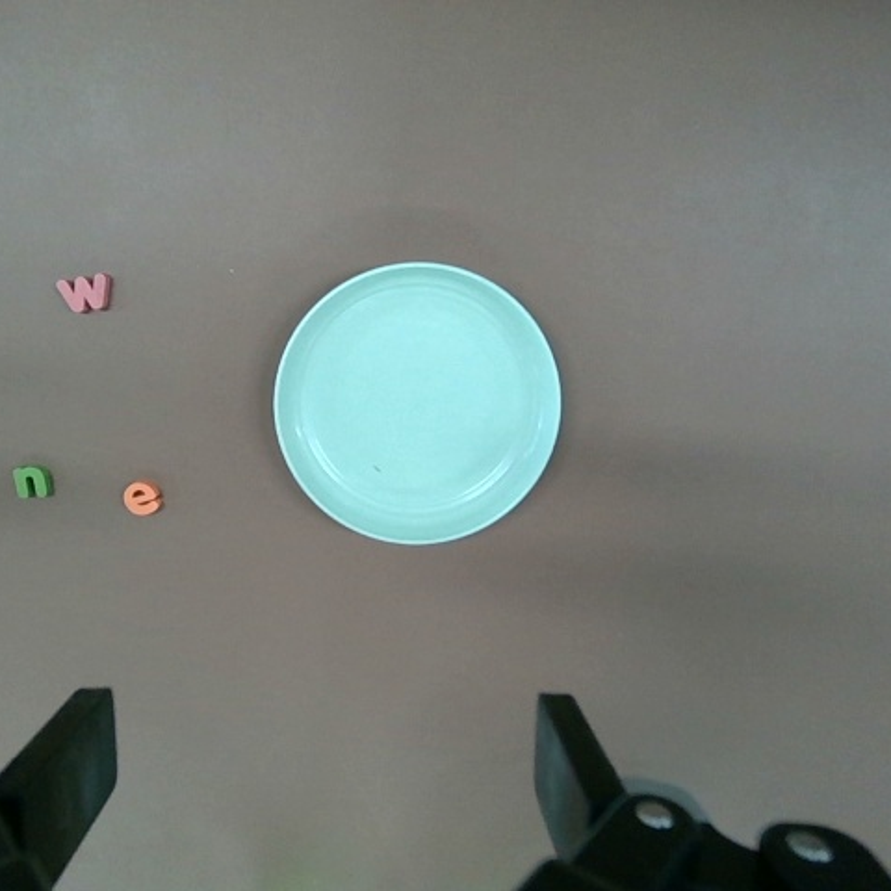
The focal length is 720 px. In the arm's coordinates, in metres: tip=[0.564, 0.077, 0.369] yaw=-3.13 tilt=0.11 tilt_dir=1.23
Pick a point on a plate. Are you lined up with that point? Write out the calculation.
Plate: pixel (418, 400)
Where the gripper would land: (378, 422)
Offset right in the picture ~ 0.029 m
Offset up in the picture ~ 0.016 m
Picture right, in the arm's axes = (cos(yaw), sin(yaw)) = (cos(-3.13), sin(-3.13)) = (-1.000, -0.012)
Picture up, in the arm's axes = (-sin(yaw), cos(yaw)) = (0.012, -1.000)
Move = offset right * picture right + offset up * picture up = 0.029 * (-1.000, -0.012) + 0.016 * (0.012, -1.000) = (-0.029, -0.016) m
Goal = tip + move = (0.564, 0.077) + (-0.029, -0.016) = (0.535, 0.061) m
Length of the move = sqrt((-0.029)**2 + (-0.016)**2) = 0.033 m
Lined up (within 0.02 m)? 0.033 >= 0.02, so no
